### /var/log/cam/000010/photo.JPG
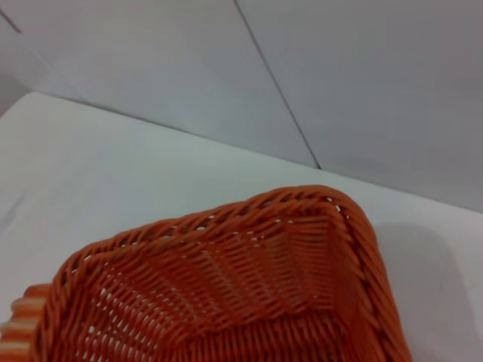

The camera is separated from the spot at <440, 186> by 302 mm.
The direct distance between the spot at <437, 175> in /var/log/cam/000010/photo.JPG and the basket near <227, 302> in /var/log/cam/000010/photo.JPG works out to 164 mm.
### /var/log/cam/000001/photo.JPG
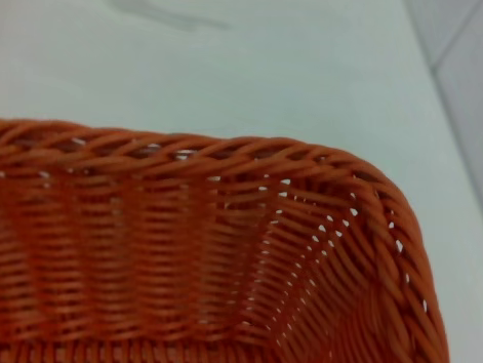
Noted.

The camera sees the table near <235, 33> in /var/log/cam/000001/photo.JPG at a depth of 468 mm.
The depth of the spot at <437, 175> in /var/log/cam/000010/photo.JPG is 292 mm.
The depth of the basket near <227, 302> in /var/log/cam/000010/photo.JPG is 321 mm.
